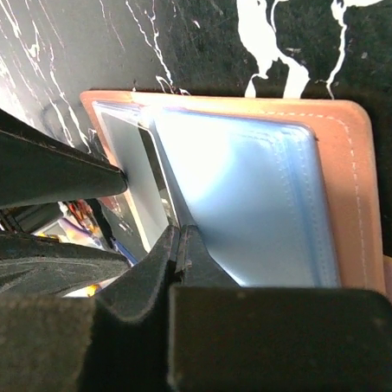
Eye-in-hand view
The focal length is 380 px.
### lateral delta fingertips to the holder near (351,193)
1.6 inches right

